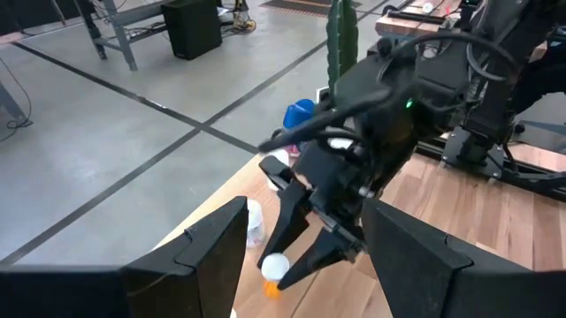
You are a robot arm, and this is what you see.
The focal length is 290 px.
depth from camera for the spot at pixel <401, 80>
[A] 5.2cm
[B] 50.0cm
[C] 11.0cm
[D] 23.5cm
D
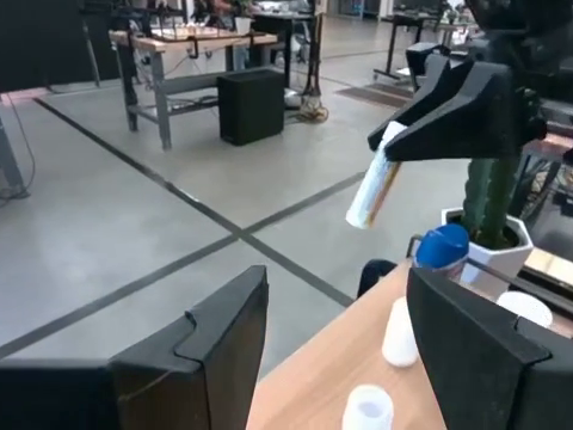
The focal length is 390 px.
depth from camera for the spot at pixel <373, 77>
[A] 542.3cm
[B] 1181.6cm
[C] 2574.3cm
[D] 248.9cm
A
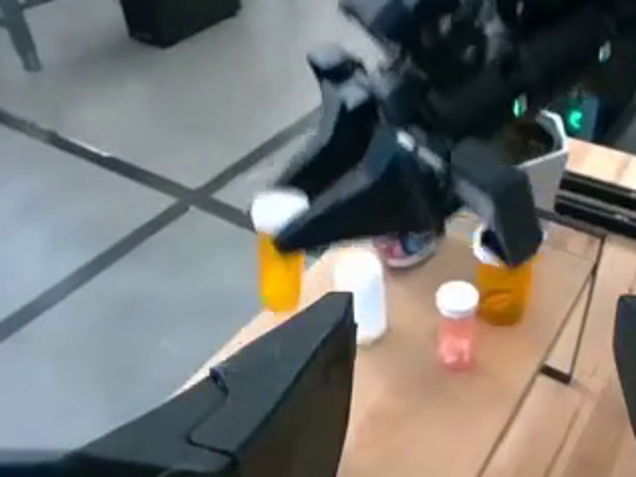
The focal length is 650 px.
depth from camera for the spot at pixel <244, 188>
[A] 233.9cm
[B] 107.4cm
A
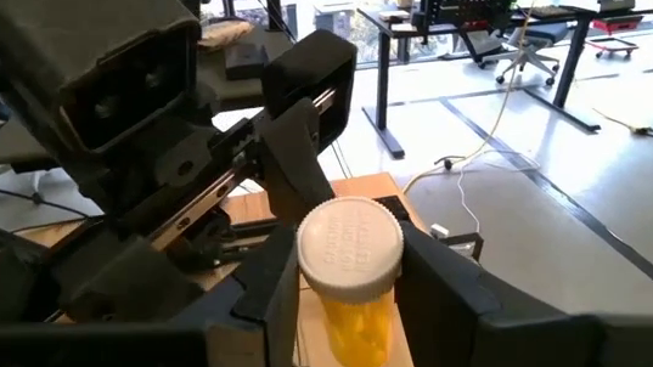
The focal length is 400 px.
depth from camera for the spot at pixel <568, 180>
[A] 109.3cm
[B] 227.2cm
B
